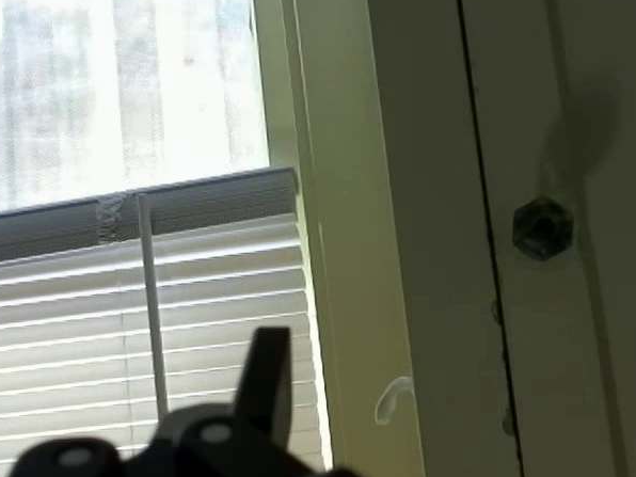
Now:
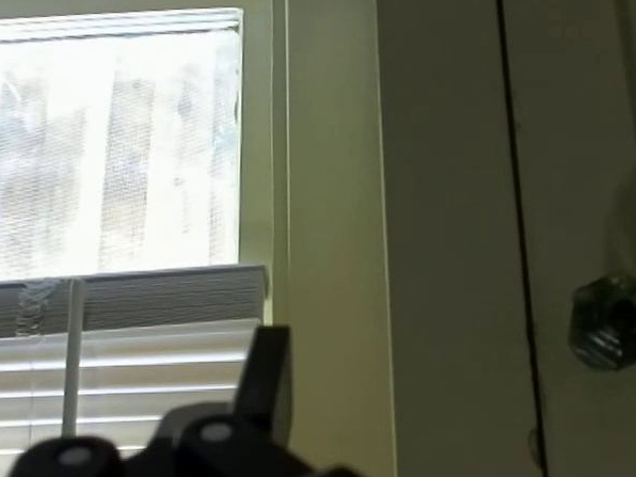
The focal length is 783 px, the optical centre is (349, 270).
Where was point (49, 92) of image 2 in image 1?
[81, 20]
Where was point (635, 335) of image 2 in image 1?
[554, 238]
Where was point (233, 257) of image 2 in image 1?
[264, 158]
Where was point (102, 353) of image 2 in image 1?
[172, 251]
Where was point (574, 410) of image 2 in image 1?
[520, 286]
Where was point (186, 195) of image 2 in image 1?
[216, 107]
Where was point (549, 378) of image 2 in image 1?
[503, 266]
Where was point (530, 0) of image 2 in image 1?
out of view
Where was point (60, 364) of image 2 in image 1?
[138, 264]
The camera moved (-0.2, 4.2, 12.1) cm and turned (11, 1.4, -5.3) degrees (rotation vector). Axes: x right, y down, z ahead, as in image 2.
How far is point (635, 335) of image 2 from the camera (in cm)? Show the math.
Match in image 1: (554, 238)
Lens distortion: small
Corrected for the turn = (554, 238) rotated by (-11, -1.4, 5.3) degrees = (531, 407)
Parallax in x = 531 - 635 = -104 px
Pixels from centre = 531 - 349 = 182 px
Depth = (focal length * move right - pixels from centre * move ahead) / parallax = (783 * (-0.2) - 182 * 12.1) / (-104) = (-156.6 - 2202.2) / (-104) = -2358.8 / (-104) = 22.7 cm
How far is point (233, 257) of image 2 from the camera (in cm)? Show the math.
Match in image 1: (264, 158)
Lens distortion: small
Corrected for the turn = (264, 158) rotated by (-11, -1.4, 5.3) degrees = (249, 301)
Parallax in y = 301 - 257 = 44 px
Pixels from centre = 301 - 270 = 31 px
Depth = (focal length * move down - pixels from centre * move ahead) / parallax = (783 * 4.2 - 31 * 12.1) / 44 = (3288.6 - 375.1) / 44 = 2913.5 / 44 = 66.2 cm
